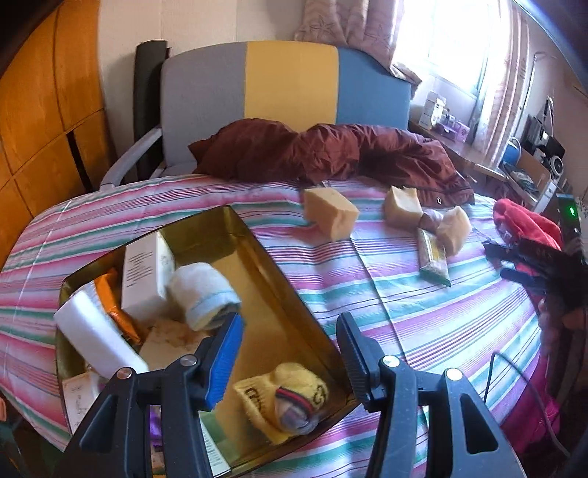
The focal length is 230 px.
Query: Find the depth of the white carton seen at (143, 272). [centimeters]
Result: 20.5 centimeters or so.
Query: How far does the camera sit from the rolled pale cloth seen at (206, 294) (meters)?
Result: About 0.191 meters.
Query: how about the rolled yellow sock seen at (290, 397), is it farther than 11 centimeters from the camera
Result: Yep.
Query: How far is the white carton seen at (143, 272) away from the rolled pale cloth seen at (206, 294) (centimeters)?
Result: Close to 8.3 centimeters.
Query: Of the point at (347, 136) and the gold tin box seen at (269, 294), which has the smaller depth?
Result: Should be the gold tin box seen at (269, 294).
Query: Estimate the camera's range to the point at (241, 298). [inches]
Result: It's 10.0 inches away.
